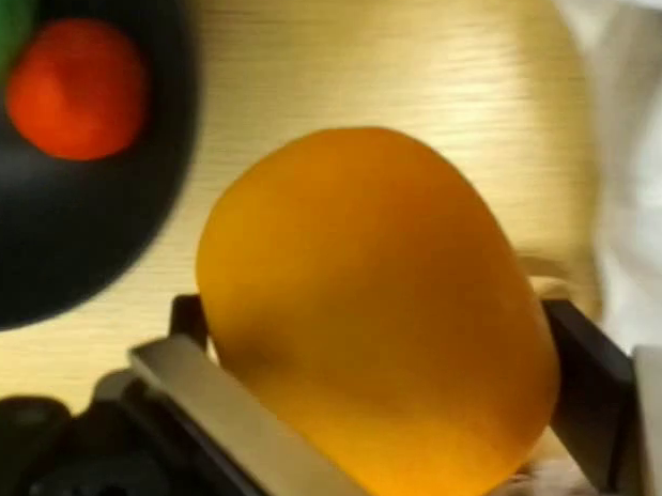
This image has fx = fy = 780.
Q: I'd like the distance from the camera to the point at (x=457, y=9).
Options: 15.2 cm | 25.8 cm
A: 25.8 cm
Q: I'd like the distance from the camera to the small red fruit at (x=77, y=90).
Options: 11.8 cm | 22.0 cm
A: 22.0 cm
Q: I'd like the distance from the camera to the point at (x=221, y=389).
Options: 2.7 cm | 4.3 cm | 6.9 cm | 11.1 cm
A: 11.1 cm
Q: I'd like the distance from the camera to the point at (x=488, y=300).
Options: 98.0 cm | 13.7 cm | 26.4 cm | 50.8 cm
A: 13.7 cm
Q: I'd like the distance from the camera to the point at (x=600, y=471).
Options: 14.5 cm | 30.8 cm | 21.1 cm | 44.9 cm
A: 14.5 cm
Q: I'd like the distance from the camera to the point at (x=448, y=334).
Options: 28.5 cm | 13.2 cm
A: 13.2 cm
